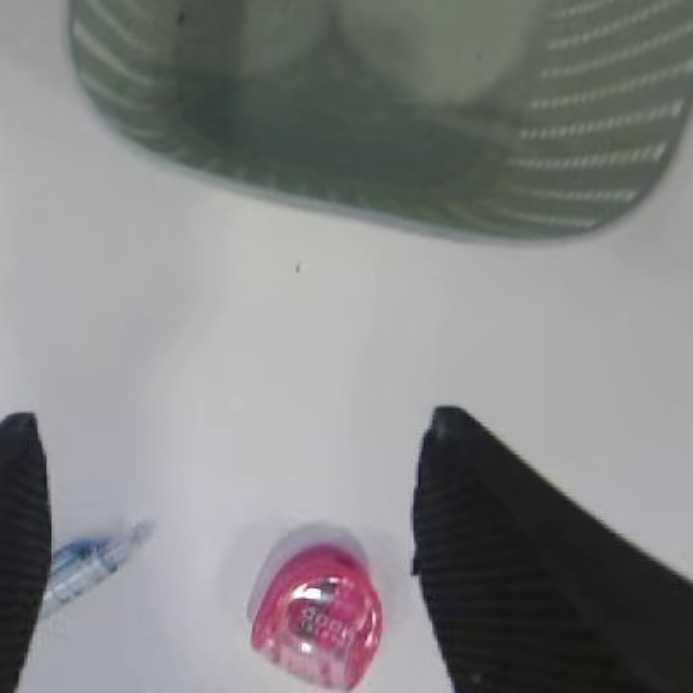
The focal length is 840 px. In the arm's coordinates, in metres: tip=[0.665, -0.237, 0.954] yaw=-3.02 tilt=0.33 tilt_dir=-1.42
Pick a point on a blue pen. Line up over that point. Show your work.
Blue pen: at (83, 563)
Going straight down, the gripper lands at: (222, 289)
Gap right in the image ≈ -0.045 m
Gap up in the image ≈ -0.087 m
Image right, in the arm's axes = (cos(yaw), sin(yaw)) = (cos(-3.02), sin(-3.02)) = (-0.993, -0.121)
Image up, in the arm's axes = (-sin(yaw), cos(yaw)) = (0.121, -0.993)
Move = gap right × image right + gap up × image up = -0.045 × (-0.993, -0.121) + (-0.087) × (0.121, -0.993) = (0.034, 0.092) m
Goal = tip + move = (0.665, -0.237) + (0.034, 0.092) = (0.699, -0.145) m
Length of the move = √(0.034² + 0.092²) = 0.098 m
Already lined up (within 0.02 m)? 0.098 ≥ 0.02, so no
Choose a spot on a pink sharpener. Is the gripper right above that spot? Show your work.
Pink sharpener: at (319, 616)
Going straight down, the gripper lands at: (222, 289)
Gap right in the image ≈ 0.031 m
Gap up in the image ≈ -0.101 m
Image right, in the arm's axes = (cos(yaw), sin(yaw)) = (cos(-3.02), sin(-3.02)) = (-0.993, -0.121)
Image up, in the arm's axes = (-sin(yaw), cos(yaw)) = (0.121, -0.993)
Move = gap right × image right + gap up × image up = 0.031 × (-0.993, -0.121) + (-0.101) × (0.121, -0.993) = (-0.043, 0.097) m
Goal = tip + move = (0.665, -0.237) + (-0.043, 0.097) = (0.622, -0.140) m
Length of the move = √((-0.043)² + 0.097²) = 0.106 m
Lined up (within 0.02 m)? 0.106 ≥ 0.02, so no
